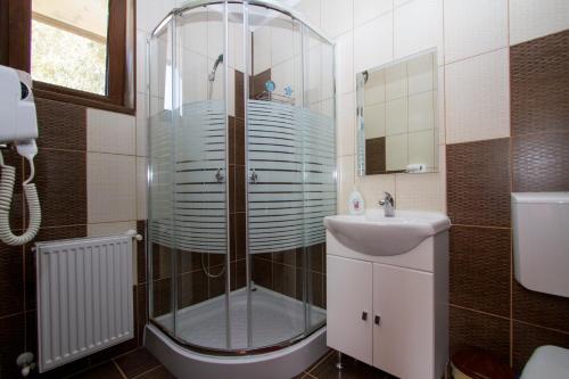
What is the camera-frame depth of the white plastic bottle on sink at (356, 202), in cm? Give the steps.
Edge pixels: (355, 188), (355, 214)
Actual span parallel to the image plane ~ 16.4 cm
Span in pixels = 214 - 188 = 26 px
Focal length ~ 260 px
Depth = focal length * actual span / span in pixels = 260 * 16.4 / 26 = 164.0 cm
